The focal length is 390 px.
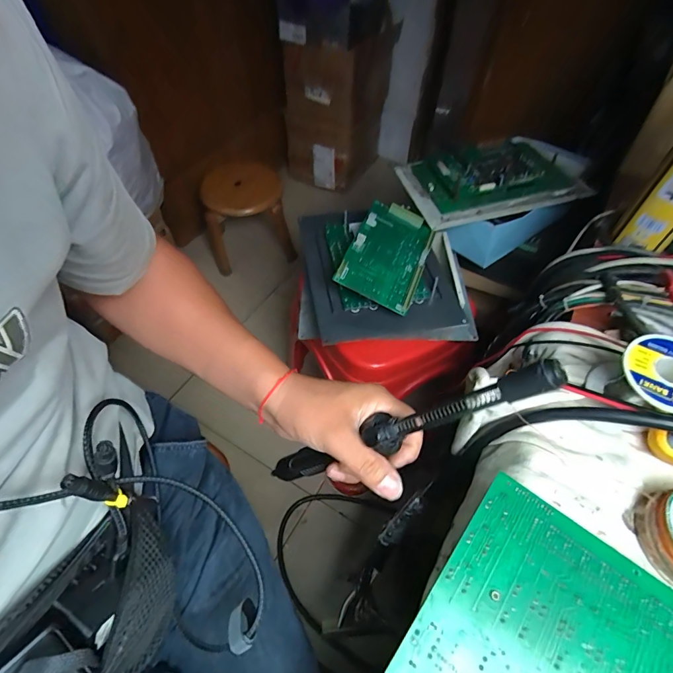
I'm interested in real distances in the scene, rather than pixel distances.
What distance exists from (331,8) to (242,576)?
135.8 centimetres

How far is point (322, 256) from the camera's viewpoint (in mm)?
671

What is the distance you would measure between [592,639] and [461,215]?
603mm

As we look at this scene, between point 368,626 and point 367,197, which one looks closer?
point 368,626

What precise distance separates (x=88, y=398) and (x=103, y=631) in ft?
0.52

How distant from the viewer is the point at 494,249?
709 millimetres

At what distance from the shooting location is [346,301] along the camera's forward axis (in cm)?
60.1

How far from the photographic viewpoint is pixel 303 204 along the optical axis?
1.61 m

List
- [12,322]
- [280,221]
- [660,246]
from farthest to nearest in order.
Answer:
[280,221]
[660,246]
[12,322]

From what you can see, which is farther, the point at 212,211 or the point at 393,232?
the point at 212,211

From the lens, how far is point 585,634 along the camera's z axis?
24.8 cm

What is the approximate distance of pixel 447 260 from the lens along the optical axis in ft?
2.19

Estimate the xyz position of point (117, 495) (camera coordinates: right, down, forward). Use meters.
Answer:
(-0.145, 0.105, 0.256)

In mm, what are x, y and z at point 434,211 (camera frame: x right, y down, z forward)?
(179, -227, 704)

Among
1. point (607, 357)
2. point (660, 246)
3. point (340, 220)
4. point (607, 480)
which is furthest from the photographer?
point (340, 220)

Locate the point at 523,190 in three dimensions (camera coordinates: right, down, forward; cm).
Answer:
(33.9, -26.5, 70.1)

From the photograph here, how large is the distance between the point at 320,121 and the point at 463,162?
785 mm

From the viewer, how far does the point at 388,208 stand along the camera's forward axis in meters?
0.65

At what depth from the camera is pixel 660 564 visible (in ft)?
0.91

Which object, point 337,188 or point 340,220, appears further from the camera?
point 337,188

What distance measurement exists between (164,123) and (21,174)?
1.30 m

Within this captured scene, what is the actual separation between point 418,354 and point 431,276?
13.3cm

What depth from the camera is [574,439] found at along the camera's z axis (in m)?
0.34
